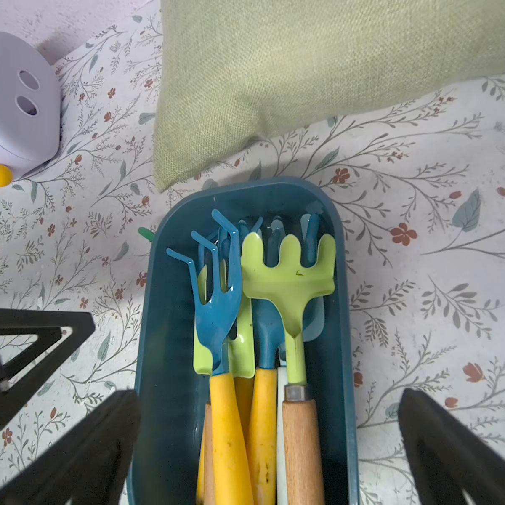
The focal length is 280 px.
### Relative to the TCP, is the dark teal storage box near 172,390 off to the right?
No

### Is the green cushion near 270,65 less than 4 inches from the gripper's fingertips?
No

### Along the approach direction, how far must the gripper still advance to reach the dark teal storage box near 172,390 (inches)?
4.1

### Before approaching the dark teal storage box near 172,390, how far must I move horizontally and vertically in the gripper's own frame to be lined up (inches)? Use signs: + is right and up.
-3.3, -4.9

